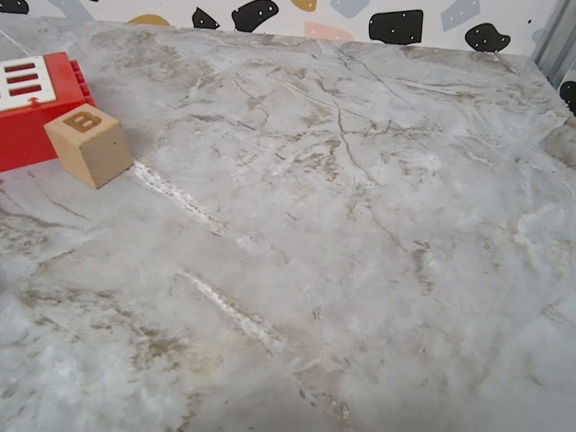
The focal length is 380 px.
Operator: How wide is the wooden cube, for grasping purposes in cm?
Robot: 4.1
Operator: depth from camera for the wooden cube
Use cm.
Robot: 20.9
